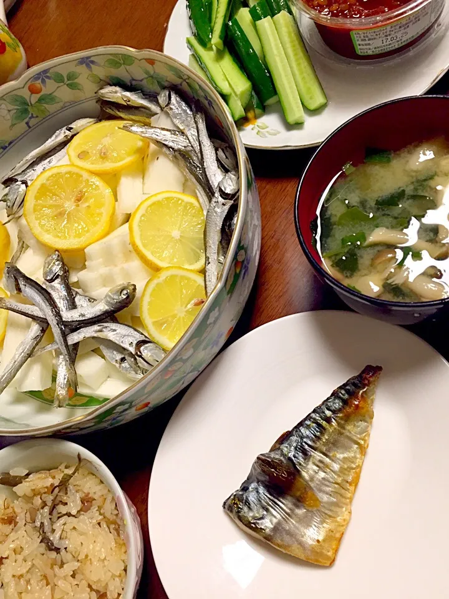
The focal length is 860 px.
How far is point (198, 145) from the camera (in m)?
0.551
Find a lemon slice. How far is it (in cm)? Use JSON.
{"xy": [68, 208], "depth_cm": 56.7}
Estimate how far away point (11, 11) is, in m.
0.674
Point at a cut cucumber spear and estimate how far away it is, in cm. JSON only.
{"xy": [280, 70], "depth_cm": 57.2}
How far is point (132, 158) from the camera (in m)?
0.572
